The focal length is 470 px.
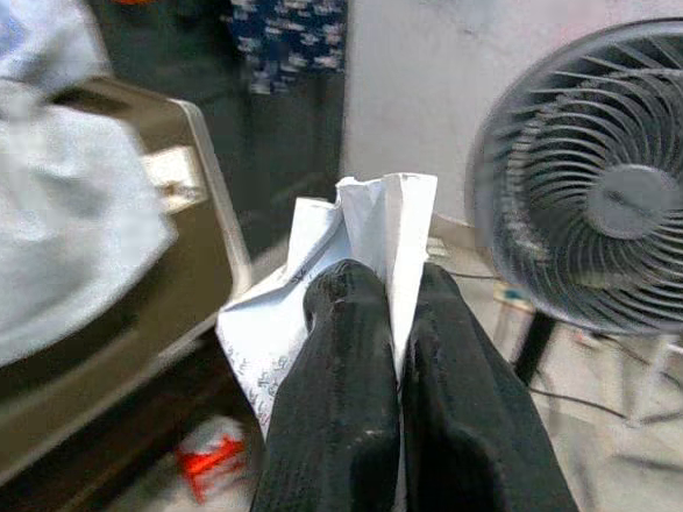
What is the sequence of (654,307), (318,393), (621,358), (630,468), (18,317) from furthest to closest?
(621,358) > (630,468) > (654,307) > (18,317) > (318,393)

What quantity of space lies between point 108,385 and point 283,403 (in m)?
0.355

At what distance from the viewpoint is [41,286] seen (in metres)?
0.279

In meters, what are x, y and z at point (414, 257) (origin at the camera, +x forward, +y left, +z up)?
(0.076, -0.012, 0.000)

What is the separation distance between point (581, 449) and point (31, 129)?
1.026 meters

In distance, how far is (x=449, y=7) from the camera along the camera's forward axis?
120.6 cm

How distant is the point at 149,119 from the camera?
1.265ft

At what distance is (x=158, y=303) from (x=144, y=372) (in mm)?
61

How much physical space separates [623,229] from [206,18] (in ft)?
2.818

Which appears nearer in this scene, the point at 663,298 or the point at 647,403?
the point at 663,298

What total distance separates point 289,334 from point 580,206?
0.363 meters

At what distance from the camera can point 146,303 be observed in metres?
0.376

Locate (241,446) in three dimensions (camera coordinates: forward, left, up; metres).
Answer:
(0.806, 0.170, -0.323)

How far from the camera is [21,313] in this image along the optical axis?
0.276 meters

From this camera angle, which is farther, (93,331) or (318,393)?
(93,331)

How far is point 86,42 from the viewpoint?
1.457 feet

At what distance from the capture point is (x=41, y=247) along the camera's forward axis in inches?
10.77

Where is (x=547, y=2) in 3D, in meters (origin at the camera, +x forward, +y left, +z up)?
(1.094, -0.473, 0.581)

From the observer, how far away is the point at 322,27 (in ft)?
3.685

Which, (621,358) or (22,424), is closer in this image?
(22,424)

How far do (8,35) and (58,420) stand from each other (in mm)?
300

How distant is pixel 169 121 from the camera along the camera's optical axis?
394 millimetres

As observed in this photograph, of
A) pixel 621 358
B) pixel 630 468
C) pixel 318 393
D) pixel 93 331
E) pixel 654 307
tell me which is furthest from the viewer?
pixel 621 358
